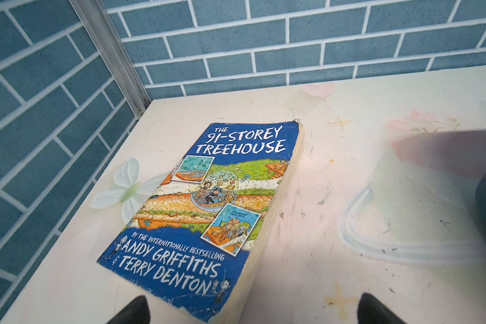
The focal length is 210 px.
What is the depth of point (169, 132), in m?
0.341
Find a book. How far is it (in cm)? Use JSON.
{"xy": [187, 249], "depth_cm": 17.3}
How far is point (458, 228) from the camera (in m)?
0.183
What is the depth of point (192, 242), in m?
0.177
